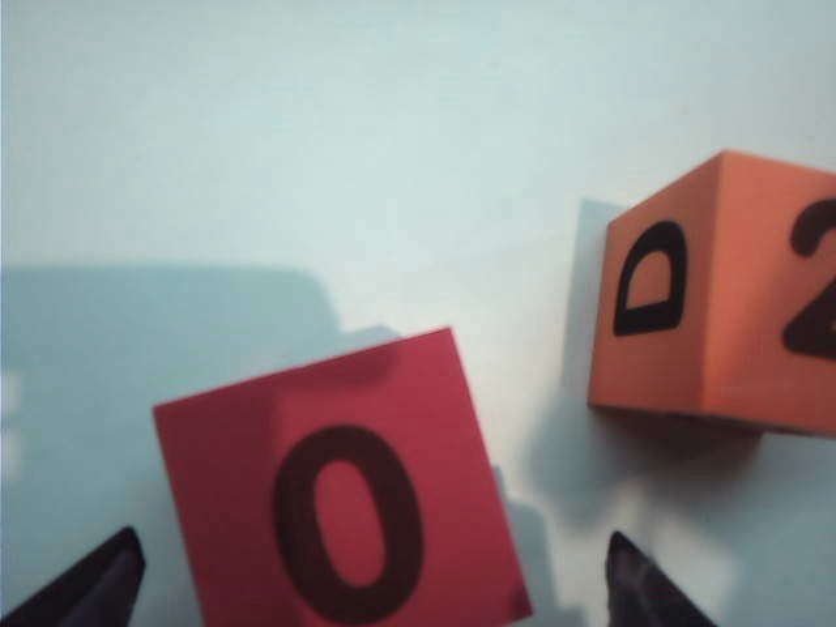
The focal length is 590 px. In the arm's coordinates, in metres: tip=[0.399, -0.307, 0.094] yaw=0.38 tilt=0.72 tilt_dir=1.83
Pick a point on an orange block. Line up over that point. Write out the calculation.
Orange block: at (712, 307)
Going straight down, the gripper lands at: (371, 551)
Offset right in the picture ≈ 0.061 m
Offset up in the picture ≈ 0.043 m
Picture right, in the arm's axes = (cos(yaw), sin(yaw)) = (cos(0.38), sin(0.38)) = (0.929, 0.371)
Picture up, in the arm's axes = (-sin(yaw), cos(yaw)) = (-0.371, 0.929)
Move = offset right × picture right + offset up × picture up = 0.061 × (0.929, 0.371) + 0.043 × (-0.371, 0.929) = (0.041, 0.063) m
New position = tip + move = (0.399, -0.307) + (0.041, 0.063) = (0.440, -0.244) m
Length of the move = √(0.041² + 0.063²) = 0.075 m
Lined up before the move (within 0.02 m)? 0.075 ≥ 0.02, so no
